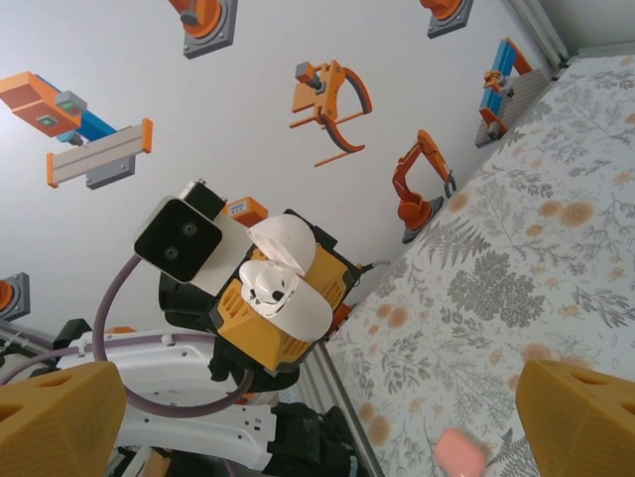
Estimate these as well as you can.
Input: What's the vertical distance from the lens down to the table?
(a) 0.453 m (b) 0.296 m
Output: (a)
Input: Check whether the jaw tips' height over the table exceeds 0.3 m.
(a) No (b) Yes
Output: (b)
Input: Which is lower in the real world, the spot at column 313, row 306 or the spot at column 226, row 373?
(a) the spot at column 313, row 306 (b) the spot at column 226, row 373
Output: (b)
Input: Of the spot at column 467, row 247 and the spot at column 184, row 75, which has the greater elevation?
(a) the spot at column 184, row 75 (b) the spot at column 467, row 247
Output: (a)
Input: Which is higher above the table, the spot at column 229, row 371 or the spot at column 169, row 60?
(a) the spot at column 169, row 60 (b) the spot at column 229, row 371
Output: (a)
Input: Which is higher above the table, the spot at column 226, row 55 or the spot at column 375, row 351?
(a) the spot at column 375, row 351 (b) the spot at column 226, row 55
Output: (b)
